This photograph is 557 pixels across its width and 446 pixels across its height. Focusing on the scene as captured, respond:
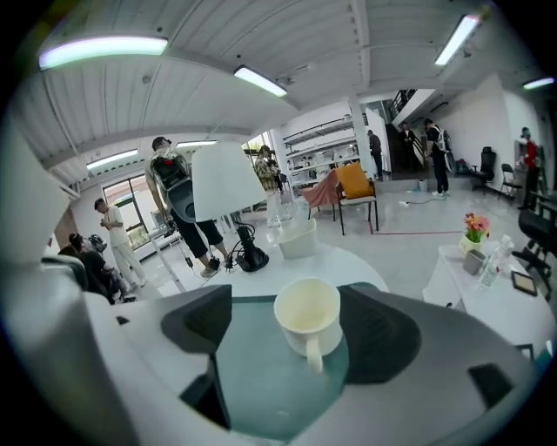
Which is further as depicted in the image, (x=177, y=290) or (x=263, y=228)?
(x=263, y=228)

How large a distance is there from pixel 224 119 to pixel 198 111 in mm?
817

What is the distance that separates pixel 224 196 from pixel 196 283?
6.318 feet

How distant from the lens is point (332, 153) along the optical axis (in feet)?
9.510

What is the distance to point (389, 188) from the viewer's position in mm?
2646

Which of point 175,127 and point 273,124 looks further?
point 273,124

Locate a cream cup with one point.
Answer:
(307, 314)

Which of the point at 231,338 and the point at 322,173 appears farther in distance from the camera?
the point at 322,173

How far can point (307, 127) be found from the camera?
3729mm

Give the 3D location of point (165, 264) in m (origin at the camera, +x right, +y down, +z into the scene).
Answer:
(-1.709, 0.629, 1.517)

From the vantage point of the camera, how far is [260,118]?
10.505 feet

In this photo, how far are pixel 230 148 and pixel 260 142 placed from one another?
16.110 ft

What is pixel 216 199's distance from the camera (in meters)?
0.271

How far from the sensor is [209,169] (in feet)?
0.876

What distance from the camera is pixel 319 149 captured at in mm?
3004

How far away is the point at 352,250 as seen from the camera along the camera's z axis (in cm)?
131.4

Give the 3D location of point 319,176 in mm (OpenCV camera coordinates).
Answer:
(1012, -1203, 3309)

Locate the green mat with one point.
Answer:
[260, 383]

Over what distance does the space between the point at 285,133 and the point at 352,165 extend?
3.649 meters
